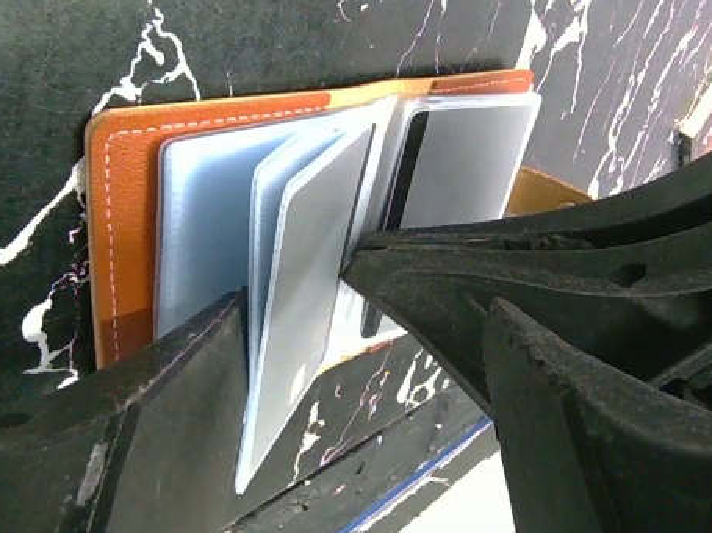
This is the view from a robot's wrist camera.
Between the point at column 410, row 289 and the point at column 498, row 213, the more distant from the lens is the point at column 498, row 213.
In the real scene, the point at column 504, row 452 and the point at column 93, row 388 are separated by 76 mm, point to point.
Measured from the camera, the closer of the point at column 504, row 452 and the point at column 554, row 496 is the point at column 554, row 496.
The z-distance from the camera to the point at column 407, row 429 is 327 mm.
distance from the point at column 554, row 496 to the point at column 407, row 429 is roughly 246 mm
